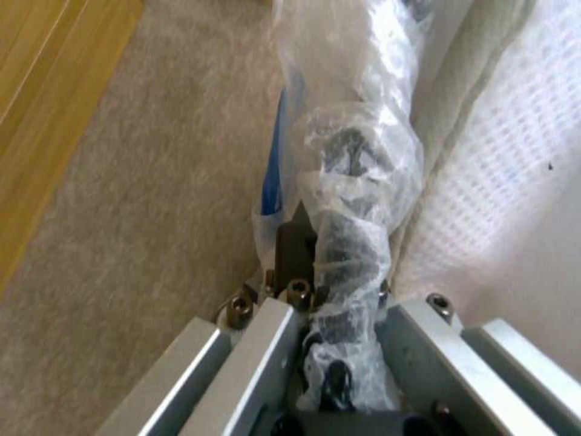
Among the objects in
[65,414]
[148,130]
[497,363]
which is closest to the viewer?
[497,363]

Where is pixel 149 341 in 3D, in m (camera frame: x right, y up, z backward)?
(-0.154, -0.102, -0.325)

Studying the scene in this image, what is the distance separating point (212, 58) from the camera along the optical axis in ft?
1.29

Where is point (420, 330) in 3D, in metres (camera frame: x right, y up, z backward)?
(0.036, -0.023, -0.081)

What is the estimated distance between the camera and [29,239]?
0.32m

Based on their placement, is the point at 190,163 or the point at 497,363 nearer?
the point at 497,363

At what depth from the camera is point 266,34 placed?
0.42 meters

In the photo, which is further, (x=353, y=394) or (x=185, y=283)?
(x=185, y=283)

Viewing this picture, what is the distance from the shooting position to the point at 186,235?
0.35 m

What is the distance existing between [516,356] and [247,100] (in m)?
0.37

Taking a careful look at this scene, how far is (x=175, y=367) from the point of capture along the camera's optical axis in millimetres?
73

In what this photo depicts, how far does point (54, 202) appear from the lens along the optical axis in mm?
334

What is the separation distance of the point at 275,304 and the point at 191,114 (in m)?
0.33

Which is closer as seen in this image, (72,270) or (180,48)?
(72,270)

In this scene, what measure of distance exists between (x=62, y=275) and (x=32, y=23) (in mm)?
191

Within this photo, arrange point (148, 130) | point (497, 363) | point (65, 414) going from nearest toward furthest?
1. point (497, 363)
2. point (65, 414)
3. point (148, 130)

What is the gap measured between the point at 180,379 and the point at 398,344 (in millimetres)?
64

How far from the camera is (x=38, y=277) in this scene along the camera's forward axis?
1.049ft

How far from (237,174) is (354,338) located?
30.1 cm

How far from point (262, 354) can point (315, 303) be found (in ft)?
0.09

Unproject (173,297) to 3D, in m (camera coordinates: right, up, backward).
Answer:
(-0.132, -0.066, -0.336)

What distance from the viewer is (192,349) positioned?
0.255ft

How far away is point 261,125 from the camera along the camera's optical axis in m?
0.39
